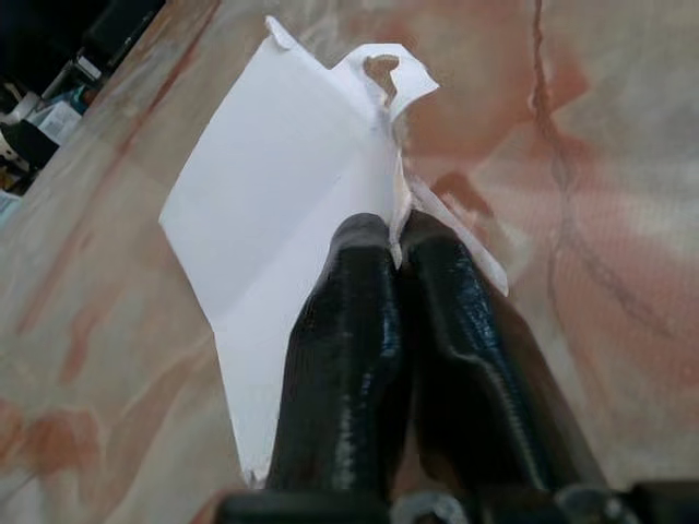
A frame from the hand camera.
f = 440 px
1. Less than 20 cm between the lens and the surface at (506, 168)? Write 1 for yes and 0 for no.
1
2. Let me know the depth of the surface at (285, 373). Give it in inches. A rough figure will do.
3
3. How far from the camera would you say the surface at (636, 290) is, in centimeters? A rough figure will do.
8
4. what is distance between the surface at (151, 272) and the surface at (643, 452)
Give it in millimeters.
173
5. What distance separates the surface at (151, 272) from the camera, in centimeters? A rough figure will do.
18
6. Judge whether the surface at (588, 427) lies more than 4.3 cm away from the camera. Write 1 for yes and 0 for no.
1
